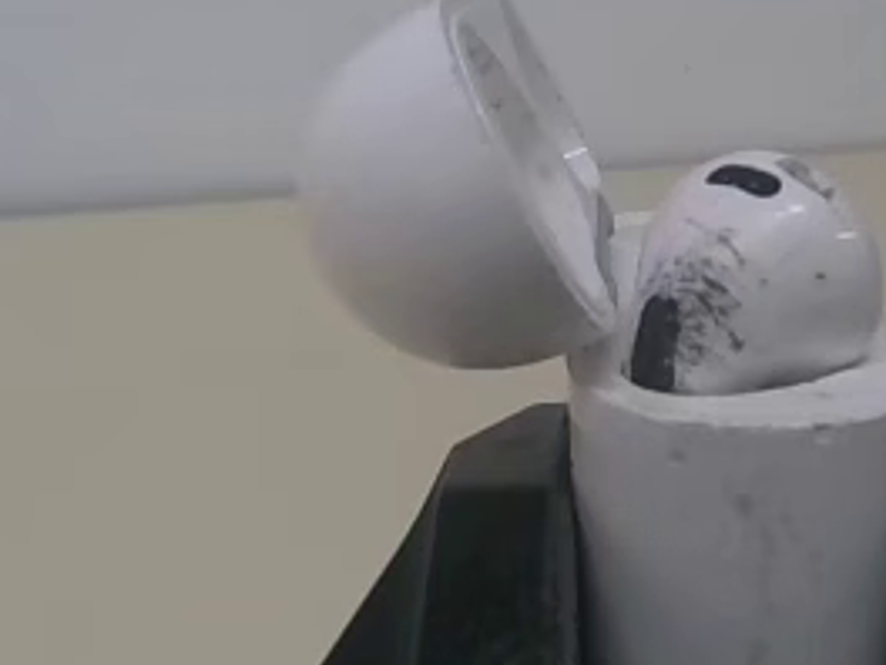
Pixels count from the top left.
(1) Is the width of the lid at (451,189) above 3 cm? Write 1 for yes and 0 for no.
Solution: 0
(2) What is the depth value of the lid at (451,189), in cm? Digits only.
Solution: 7
